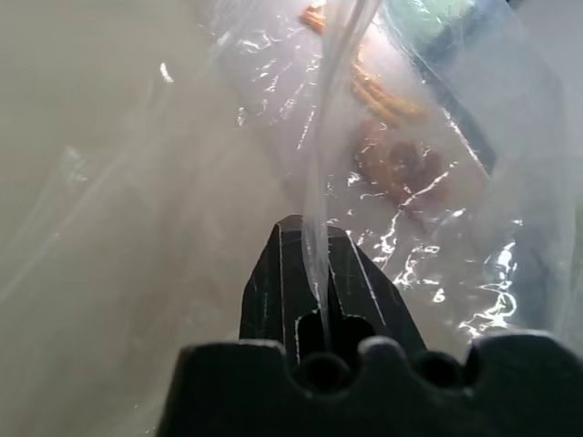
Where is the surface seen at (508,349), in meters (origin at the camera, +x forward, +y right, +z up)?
(0.055, 0.035, -0.020)

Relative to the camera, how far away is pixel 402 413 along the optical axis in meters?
0.049

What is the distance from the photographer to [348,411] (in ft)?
0.163

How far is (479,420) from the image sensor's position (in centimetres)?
4.6

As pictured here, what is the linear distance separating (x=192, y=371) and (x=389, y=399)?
0.029m

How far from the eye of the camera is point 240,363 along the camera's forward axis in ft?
0.183

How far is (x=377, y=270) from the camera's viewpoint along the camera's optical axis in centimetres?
7.3

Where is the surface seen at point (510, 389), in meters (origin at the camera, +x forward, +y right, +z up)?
(0.050, 0.031, -0.024)

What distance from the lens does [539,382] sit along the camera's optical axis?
50 mm

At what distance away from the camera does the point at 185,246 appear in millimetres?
123

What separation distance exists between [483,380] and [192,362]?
4.3 cm

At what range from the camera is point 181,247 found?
12.2 cm

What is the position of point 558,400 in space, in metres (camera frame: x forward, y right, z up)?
(0.048, 0.036, -0.024)

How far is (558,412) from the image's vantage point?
0.152 ft
